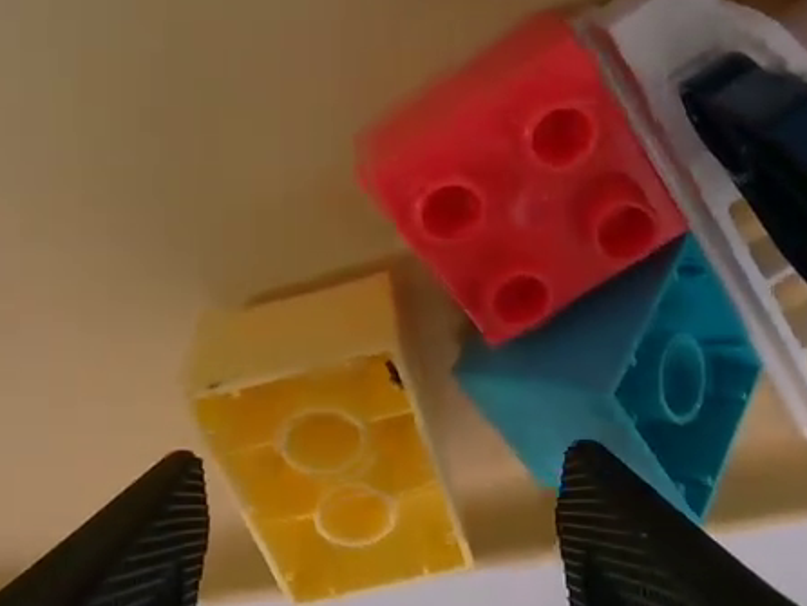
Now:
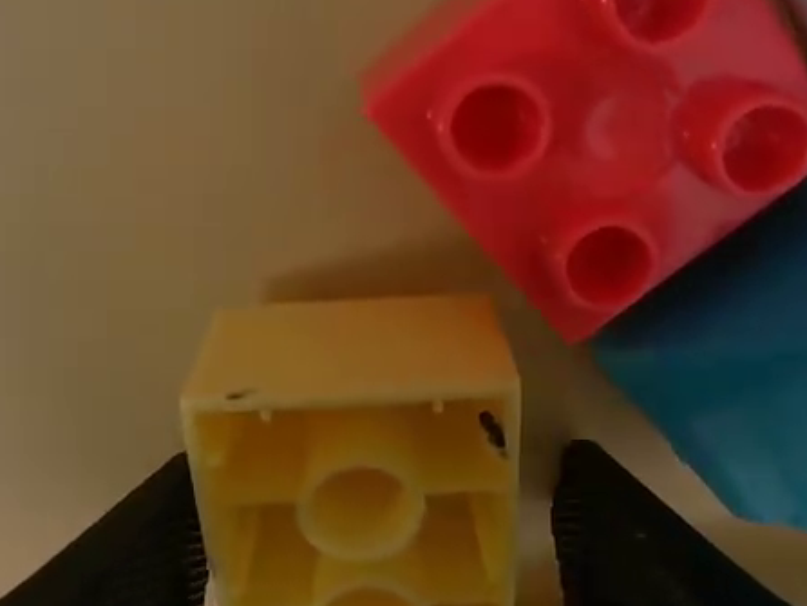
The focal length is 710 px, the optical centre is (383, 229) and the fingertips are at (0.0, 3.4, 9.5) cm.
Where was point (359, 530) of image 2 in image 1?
[330, 456]
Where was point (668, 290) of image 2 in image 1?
[556, 319]
